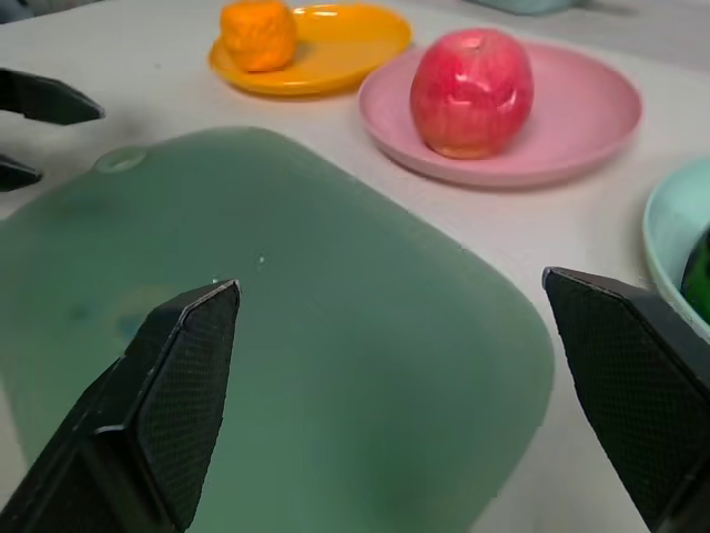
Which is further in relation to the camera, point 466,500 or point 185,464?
point 466,500

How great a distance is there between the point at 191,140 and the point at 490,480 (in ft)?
1.059

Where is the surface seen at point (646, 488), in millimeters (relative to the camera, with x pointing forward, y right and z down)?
(67, 46, 35)

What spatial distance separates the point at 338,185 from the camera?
0.977 ft

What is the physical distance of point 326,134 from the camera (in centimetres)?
34.9

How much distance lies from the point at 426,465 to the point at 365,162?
8.45 inches

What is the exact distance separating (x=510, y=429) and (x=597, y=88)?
0.914 feet

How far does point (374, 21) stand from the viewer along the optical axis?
469 mm

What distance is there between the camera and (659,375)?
6.4 cm

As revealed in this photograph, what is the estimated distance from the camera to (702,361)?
0.061m

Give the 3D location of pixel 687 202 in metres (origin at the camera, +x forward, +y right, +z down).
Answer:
(0.243, 0.190, -0.036)

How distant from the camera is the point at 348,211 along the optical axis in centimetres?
27.7

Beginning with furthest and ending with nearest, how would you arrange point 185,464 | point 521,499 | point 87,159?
1. point 87,159
2. point 521,499
3. point 185,464

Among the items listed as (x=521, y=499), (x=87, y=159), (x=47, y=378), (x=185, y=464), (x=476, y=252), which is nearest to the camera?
(x=185, y=464)

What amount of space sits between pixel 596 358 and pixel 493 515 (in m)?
0.098

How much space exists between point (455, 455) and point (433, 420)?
16mm

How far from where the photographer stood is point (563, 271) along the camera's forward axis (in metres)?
0.095

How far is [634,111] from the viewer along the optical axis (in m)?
0.294

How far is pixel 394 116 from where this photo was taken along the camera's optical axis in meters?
0.352

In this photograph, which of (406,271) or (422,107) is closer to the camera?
(406,271)

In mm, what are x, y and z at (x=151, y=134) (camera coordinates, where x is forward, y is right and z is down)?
(369, -168, -111)

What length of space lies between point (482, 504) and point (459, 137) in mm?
215

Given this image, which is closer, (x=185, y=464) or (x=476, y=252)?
(x=185, y=464)
